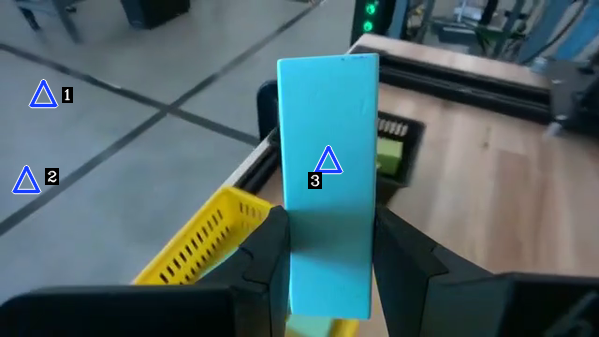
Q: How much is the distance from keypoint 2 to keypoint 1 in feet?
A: 3.0
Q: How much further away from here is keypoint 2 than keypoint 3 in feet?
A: 4.7
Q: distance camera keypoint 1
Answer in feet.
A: 6.8
